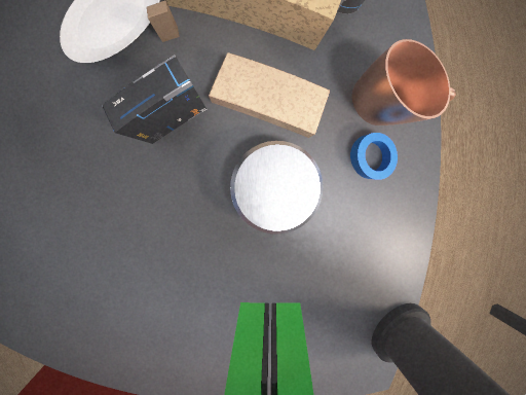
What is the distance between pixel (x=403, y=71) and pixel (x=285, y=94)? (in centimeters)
Approximately 13 cm
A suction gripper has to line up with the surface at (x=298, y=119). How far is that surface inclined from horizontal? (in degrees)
Approximately 1°
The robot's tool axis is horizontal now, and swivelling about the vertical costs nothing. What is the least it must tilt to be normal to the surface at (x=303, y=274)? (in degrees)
Approximately 90°
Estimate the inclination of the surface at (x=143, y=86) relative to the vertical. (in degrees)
Approximately 90°
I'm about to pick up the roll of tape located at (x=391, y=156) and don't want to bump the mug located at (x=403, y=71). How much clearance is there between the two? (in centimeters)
Approximately 1 cm
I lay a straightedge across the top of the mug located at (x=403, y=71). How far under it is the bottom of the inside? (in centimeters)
Approximately 8 cm
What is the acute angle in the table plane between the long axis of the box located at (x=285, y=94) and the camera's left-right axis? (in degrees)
Approximately 20°
